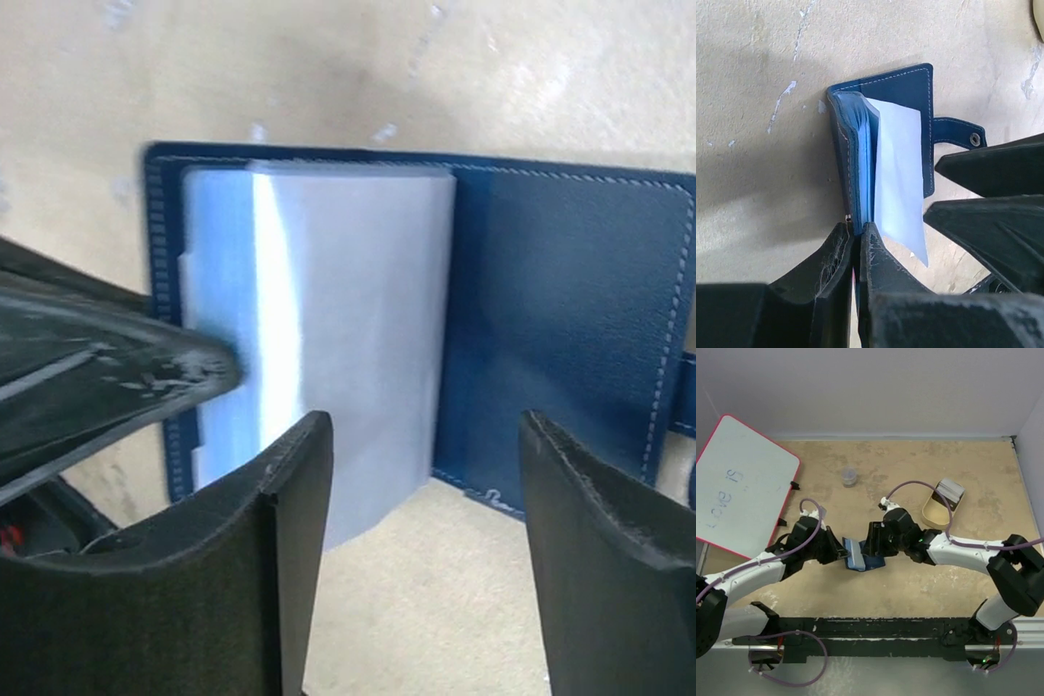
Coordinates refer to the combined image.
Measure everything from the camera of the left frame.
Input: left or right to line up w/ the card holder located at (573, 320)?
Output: Right for the card holder located at (573, 320).
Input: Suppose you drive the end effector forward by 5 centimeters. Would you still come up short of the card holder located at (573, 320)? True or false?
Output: False.
